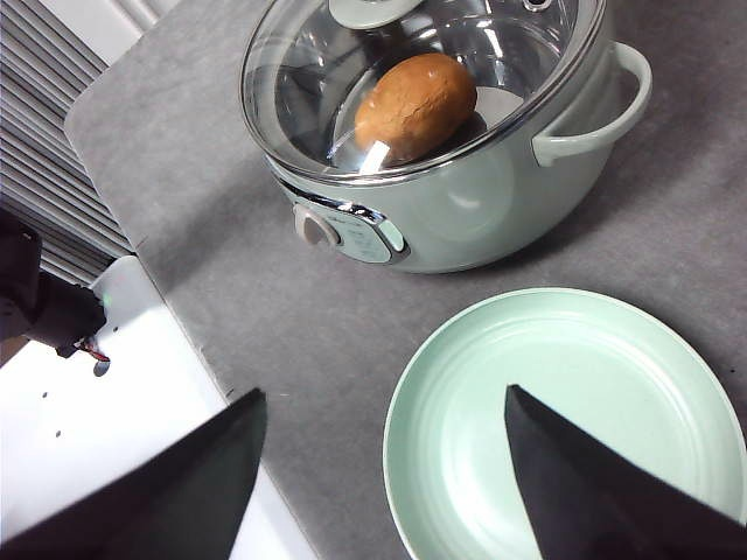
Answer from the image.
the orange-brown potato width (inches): 2.9
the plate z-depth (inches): 13.1
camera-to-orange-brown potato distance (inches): 14.1
